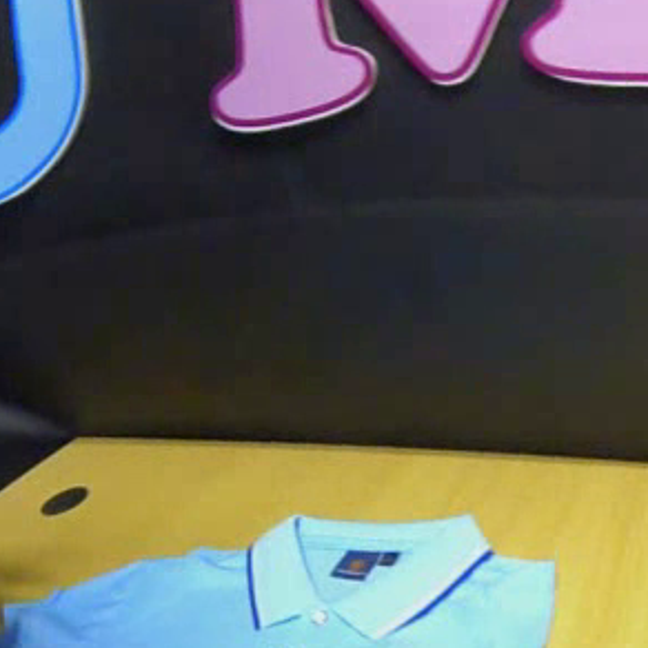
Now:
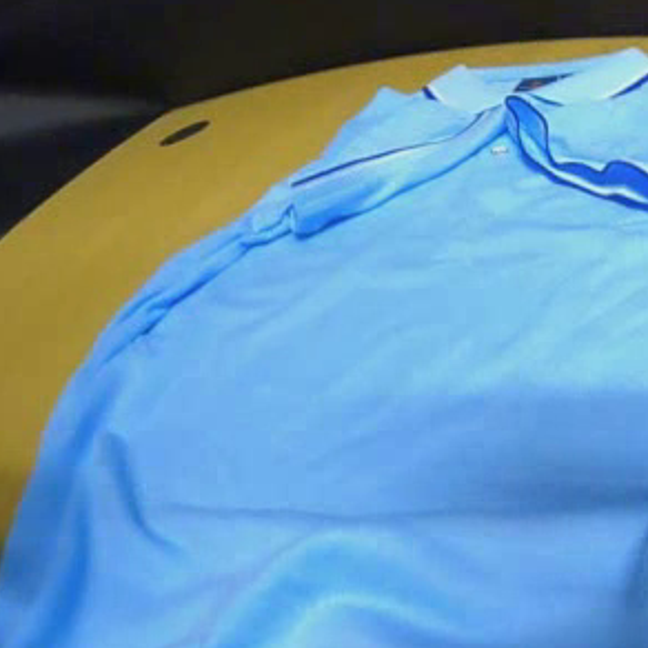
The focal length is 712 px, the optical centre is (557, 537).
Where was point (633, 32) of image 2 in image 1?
[503, 450]
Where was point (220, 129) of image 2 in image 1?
[102, 505]
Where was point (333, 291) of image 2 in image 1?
out of view
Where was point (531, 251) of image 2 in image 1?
out of view
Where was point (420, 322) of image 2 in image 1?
out of view
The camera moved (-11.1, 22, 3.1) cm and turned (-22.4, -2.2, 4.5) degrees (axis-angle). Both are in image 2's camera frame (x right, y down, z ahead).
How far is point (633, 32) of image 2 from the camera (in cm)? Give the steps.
Match in image 1: (503, 450)
Lens distortion: too large to triangulate
Depth ≈ 49.8 cm
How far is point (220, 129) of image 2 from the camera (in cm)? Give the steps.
Match in image 1: (102, 505)
Lens distortion: too large to triangulate
Depth ≈ 50.7 cm
